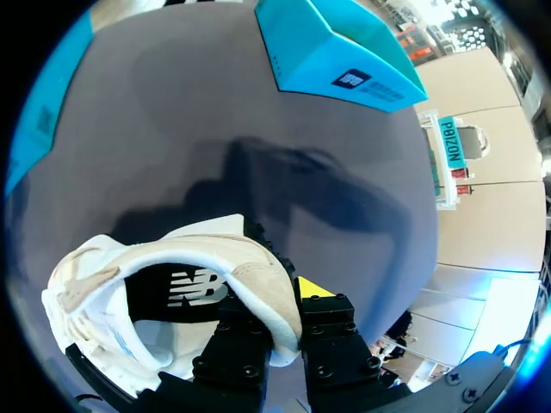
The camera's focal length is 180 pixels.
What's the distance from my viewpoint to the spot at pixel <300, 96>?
Around 26.9cm

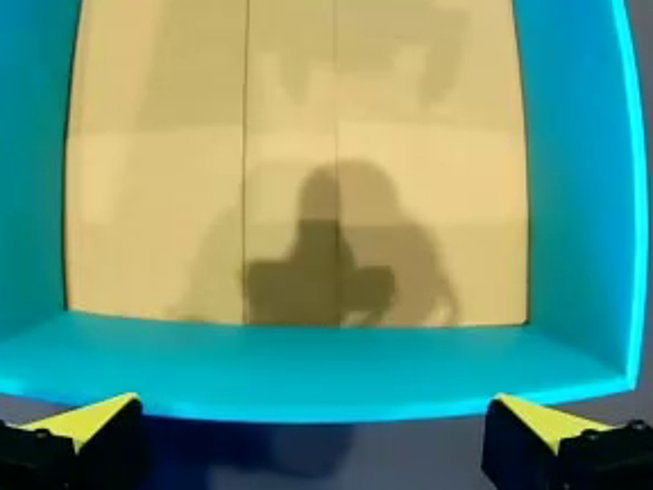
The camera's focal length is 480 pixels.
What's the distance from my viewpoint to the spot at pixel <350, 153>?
Around 33.6cm

